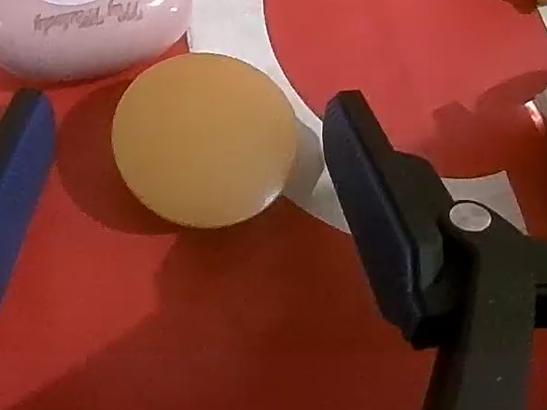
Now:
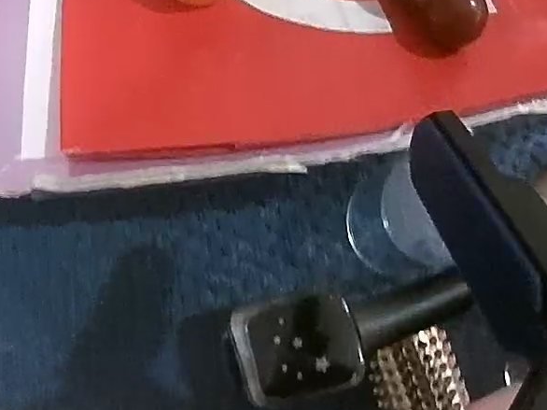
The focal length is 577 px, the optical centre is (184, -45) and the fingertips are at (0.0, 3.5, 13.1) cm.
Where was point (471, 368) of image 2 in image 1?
out of view
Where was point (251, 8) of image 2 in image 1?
[303, 219]
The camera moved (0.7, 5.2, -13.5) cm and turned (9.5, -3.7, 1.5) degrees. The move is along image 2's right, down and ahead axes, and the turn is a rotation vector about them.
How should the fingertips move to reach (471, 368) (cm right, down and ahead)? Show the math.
Match in image 1: out of view, so can't triangulate
Estimated depth ≈ 12.9 cm
Right of the camera ≈ 9.0 cm
Down from the camera ≈ 12.9 cm
Offset = (right, down, depth) − fingertips = (9.0, 12.9, 12.9) − (0.0, 3.5, 13.1) = (9.0, 9.4, -0.2) cm
Between the fingers? no
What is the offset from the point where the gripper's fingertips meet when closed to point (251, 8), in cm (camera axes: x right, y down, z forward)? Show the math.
Match in image 1: (303, 219)
Lens distortion: significant, but it mostly cancels in the depth
With the camera's turn undone = (303, 219) rotated by (-9.5, 3.7, -1.5) degrees = (365, 347)
Parallax in y = 347 − 8 = 339 px
Pixels from centre = 347 − (-45) = 392 px
Depth = (focal length × move down − pixels from centre × move ahead) ÷ parallax = (577 × 5.2 − 392 × (-13.5)) ÷ 339 = (3000.4 − (-5292)) ÷ 339 = 8292.4 ÷ 339 = 24.5 cm
Right of the camera = (x − centre x) × depth ÷ focal length = (251 − 184) × 24.5 ÷ 577 = 2.8 cm
Down from the camera = (y − centre y) × depth ÷ focal length = (8 − (-45)) × 24.5 ÷ 577 = 2.3 cm
Offset = (right, down, depth) − fingertips = (2.8, 2.3, 24.5) − (0.0, 3.5, 13.1) = (2.8, -1.2, 11.4) cm
Between the fingers? no
